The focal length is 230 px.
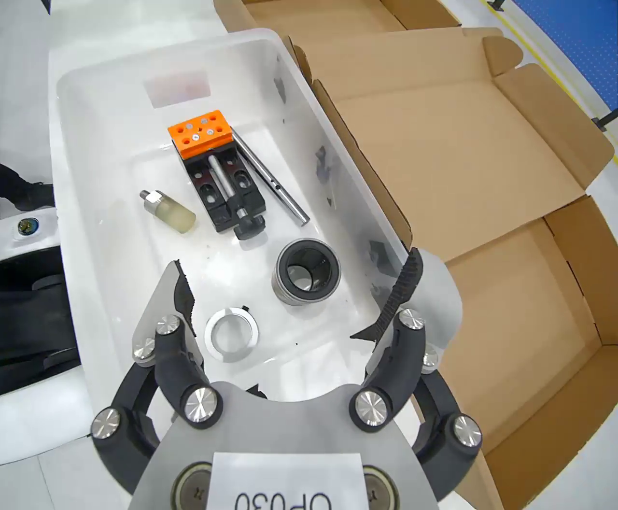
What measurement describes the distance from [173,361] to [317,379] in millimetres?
186

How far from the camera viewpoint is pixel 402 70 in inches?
11.06

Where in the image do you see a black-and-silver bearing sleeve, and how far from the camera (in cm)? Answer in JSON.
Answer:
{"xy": [305, 278], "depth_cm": 24.4}

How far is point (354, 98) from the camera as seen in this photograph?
10.49 inches

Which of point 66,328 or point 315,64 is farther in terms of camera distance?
point 66,328

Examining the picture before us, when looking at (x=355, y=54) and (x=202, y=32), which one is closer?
(x=355, y=54)

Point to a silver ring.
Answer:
[231,336]

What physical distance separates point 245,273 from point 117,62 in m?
0.215

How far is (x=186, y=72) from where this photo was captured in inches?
8.47

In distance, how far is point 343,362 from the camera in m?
0.232

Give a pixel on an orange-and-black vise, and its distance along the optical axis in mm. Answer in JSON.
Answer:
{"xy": [217, 178], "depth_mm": 249}

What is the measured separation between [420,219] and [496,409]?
227mm

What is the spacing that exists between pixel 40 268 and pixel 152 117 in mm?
615

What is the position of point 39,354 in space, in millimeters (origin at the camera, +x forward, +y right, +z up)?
(512, -583, -229)

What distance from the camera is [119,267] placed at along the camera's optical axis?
0.233m

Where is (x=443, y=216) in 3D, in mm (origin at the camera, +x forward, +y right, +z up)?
(223, 145, 36)

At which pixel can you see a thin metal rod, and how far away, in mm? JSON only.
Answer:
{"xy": [273, 180], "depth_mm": 268}

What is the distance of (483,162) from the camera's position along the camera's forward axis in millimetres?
253

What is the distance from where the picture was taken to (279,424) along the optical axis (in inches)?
2.26

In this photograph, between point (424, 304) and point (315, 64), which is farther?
point (315, 64)

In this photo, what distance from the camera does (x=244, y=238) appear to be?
235mm

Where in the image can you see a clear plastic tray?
(77, 77)
